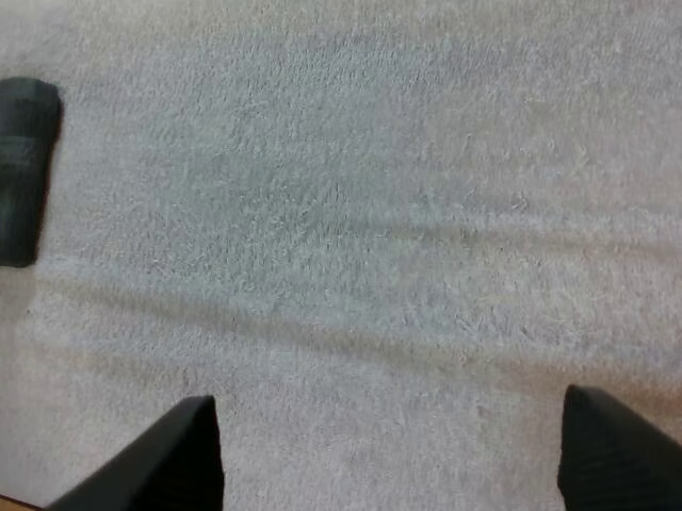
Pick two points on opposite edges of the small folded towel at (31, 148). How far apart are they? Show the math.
Physical size ≈ 15.7 cm
Edge pixels: (31, 78), (31, 264)
Apparent size = 264 - 78 = 186 px
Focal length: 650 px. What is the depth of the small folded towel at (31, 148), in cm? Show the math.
Depth = focal length · physical size / apparent size = 650 · 15.7 / 186 = 54.9 cm
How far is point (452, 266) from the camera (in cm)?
38.4
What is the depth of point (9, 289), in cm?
52.7
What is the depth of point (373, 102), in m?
0.439
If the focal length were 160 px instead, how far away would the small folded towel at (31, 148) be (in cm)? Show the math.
Depth = focal length · physical size / apparent size = 160 · 15.7 / 186 = 13.5 cm
